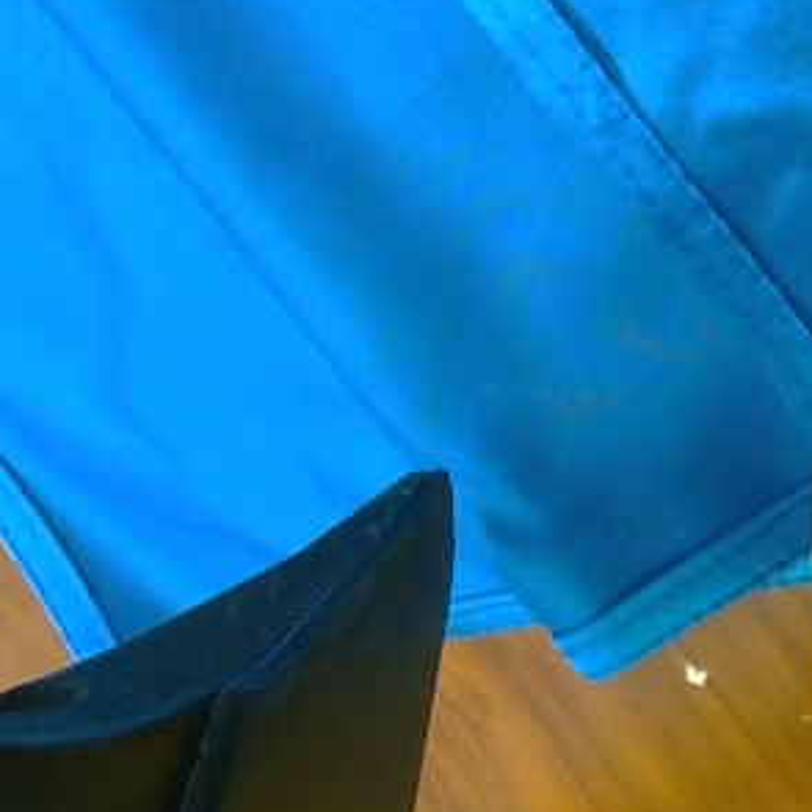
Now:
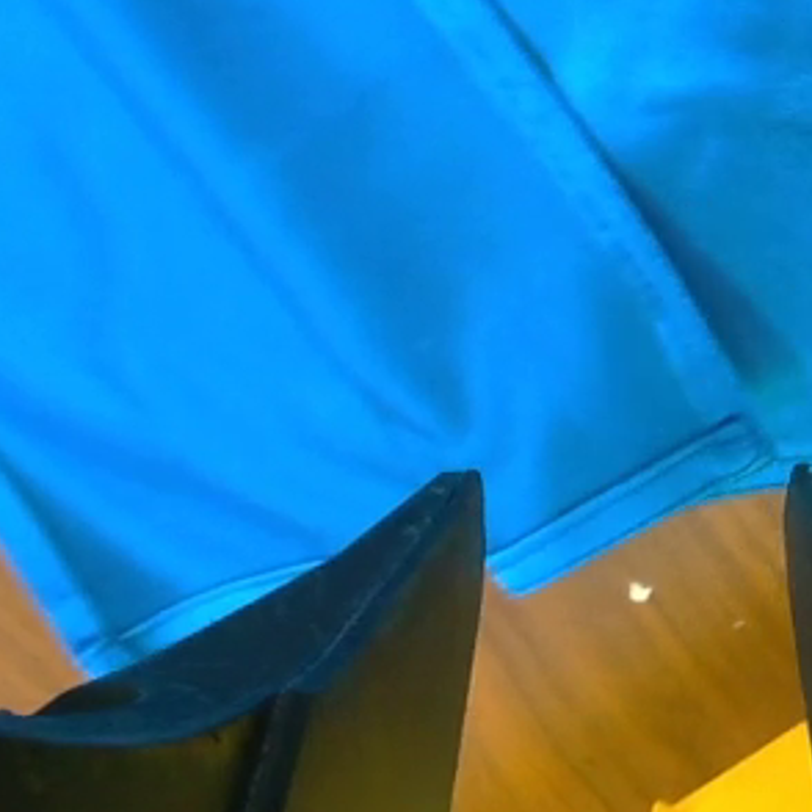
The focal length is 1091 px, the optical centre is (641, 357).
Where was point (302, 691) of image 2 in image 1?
on the gripper
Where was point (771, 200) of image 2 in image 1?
out of view
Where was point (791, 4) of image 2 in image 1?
out of view
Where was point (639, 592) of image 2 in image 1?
[695, 674]
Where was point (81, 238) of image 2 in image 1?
[105, 267]
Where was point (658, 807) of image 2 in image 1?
out of view
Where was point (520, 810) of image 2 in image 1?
out of view
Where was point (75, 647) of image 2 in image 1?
hidden
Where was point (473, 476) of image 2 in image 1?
on the gripper
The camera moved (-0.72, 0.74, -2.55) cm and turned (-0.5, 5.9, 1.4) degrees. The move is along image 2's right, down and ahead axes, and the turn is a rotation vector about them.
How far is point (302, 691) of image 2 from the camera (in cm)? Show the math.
Match in image 1: it moves with the camera, so can't triangulate
Depth ≈ 7.3 cm
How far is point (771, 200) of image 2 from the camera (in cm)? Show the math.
Match in image 1: out of view, so can't triangulate
Depth ≈ 16.9 cm
